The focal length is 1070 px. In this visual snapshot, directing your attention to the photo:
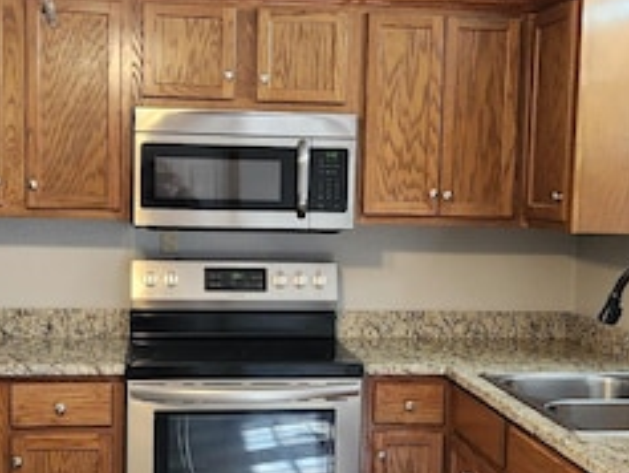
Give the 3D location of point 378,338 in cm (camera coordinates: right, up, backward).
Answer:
(24, -38, -398)

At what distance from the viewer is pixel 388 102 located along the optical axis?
3.64m

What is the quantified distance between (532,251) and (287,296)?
0.96 metres

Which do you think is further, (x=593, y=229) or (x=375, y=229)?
(x=375, y=229)

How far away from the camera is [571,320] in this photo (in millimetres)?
4029

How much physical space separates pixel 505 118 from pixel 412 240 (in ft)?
1.94

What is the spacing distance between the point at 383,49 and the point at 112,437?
5.08 ft

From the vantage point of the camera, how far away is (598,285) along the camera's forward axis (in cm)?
383

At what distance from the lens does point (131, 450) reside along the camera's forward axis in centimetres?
325

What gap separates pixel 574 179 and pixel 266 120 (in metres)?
1.00

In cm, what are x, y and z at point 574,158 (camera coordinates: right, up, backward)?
(79, 24, -329)

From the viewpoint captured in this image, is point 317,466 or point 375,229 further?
point 375,229

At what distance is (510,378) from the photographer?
3266mm

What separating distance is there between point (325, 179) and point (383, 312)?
68 cm

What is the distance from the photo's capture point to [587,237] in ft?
13.0

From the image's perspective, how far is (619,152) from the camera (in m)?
3.29

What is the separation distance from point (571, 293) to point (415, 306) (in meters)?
0.60

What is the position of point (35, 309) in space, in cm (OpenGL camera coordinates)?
(-100, -26, -381)

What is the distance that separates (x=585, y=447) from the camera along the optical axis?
2363 mm

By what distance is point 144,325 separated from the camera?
3754 mm
